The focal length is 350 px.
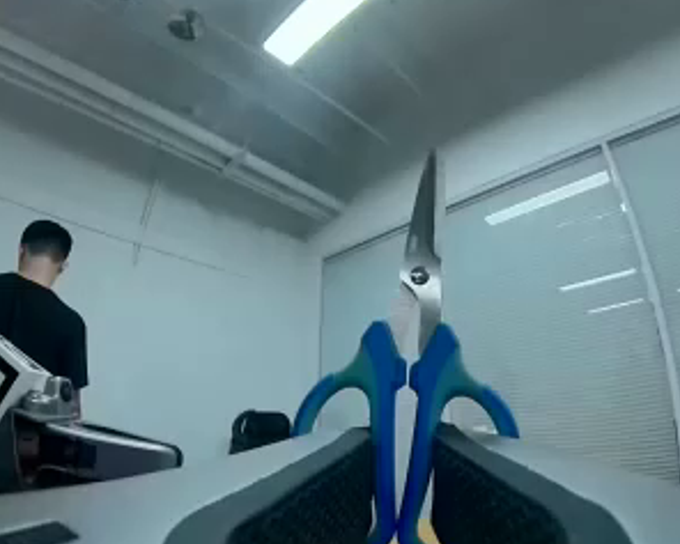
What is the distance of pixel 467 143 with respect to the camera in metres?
2.07

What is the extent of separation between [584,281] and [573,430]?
0.69m

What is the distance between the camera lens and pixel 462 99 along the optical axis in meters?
2.18

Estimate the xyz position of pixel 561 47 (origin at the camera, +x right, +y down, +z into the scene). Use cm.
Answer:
(135.8, -144.7, 167.3)

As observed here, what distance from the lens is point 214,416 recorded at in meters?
2.20

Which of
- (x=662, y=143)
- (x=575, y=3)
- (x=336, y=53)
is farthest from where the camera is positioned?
(x=336, y=53)

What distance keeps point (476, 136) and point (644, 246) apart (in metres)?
1.24

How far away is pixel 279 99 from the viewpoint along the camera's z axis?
2594 millimetres

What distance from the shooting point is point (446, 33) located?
2.15 metres

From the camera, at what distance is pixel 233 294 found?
2540 millimetres

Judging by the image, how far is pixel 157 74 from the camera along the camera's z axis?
233.6cm

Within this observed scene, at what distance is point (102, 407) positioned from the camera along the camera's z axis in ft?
5.94

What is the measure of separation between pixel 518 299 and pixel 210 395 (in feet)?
6.51

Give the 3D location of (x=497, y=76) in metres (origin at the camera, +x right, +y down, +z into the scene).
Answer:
(1.035, -1.343, 2.004)

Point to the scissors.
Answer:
(405,372)

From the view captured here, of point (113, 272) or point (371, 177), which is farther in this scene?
point (371, 177)

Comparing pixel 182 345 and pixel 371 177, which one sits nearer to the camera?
pixel 182 345

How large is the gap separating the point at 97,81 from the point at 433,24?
224.7 cm
